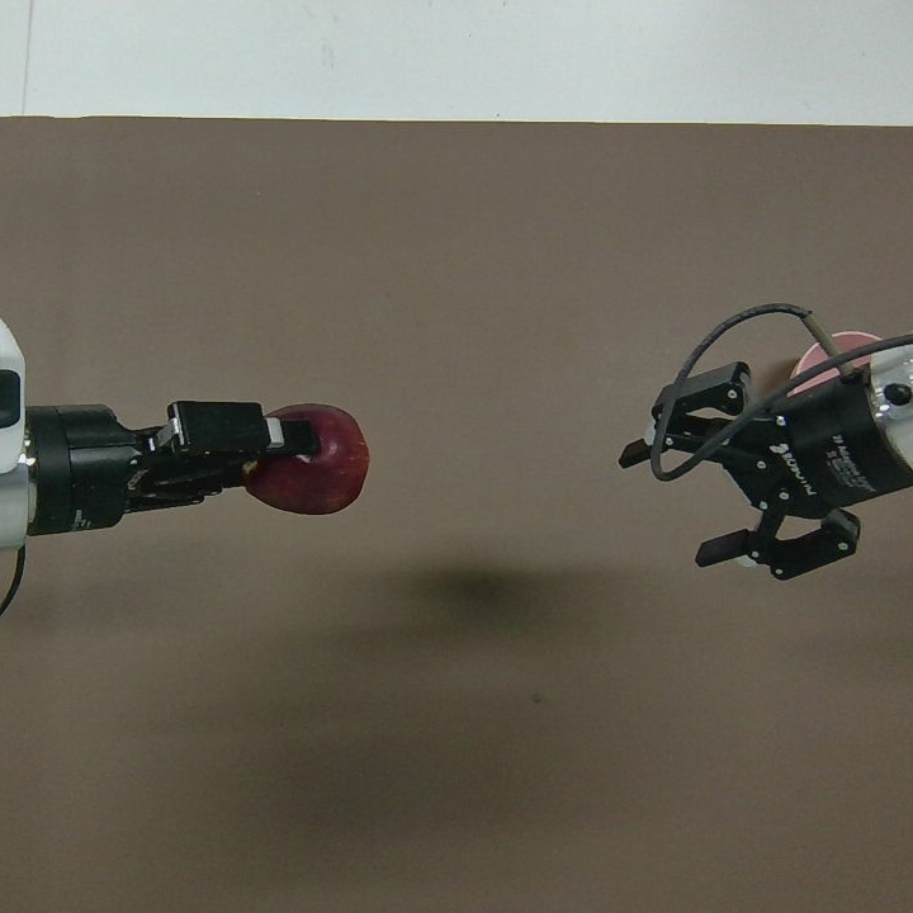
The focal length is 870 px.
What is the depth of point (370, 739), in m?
0.846
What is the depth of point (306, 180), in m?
0.925
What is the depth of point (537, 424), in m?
0.889
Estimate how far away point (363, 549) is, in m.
0.867
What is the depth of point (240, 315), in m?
0.897
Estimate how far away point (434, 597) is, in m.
0.861
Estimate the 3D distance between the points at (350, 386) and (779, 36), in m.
0.615
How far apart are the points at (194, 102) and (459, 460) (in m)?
0.480
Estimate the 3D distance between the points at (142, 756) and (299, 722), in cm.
15.4
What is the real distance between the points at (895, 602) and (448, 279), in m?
0.554
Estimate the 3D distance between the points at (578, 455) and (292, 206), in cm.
40.0
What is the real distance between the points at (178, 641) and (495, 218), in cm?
54.4
